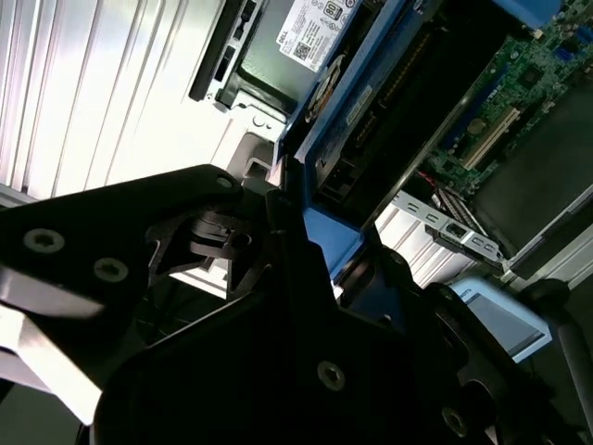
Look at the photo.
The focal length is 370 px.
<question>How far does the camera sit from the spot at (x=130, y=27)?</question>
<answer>About 411 millimeters</answer>
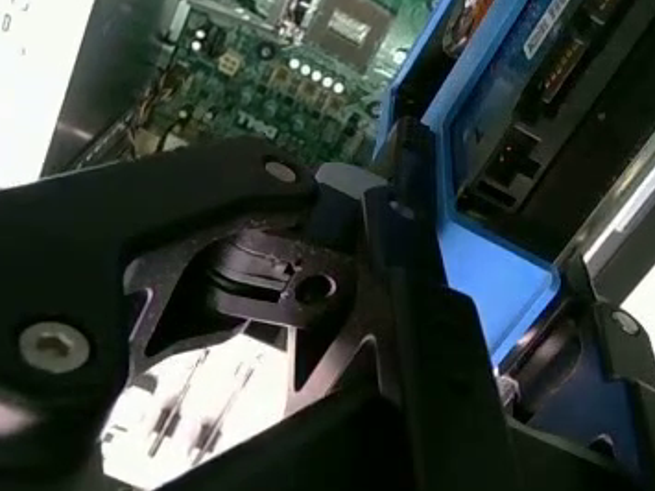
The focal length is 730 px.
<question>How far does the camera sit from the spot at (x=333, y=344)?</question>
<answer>About 107 millimeters</answer>
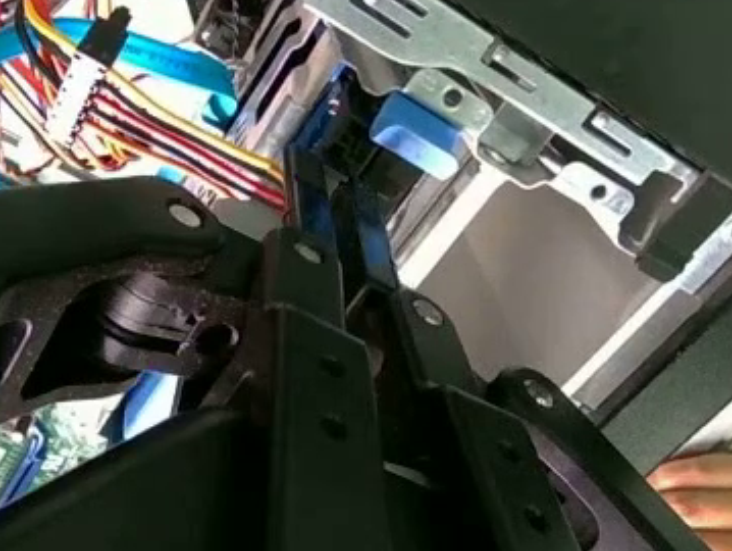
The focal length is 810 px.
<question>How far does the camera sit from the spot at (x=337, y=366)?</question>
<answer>About 96 millimeters</answer>
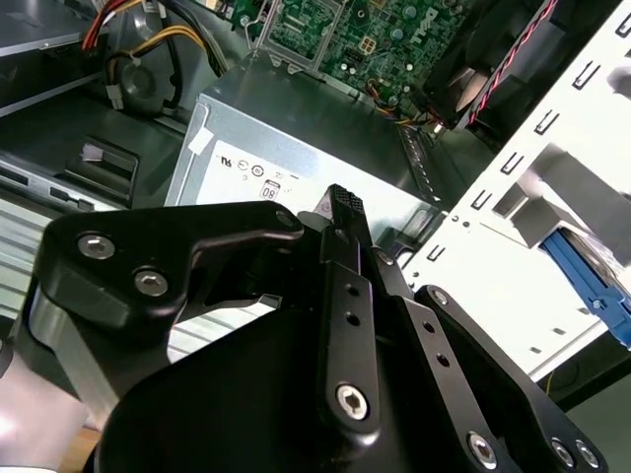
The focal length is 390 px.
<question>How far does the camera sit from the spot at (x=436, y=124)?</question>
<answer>About 304 millimeters</answer>
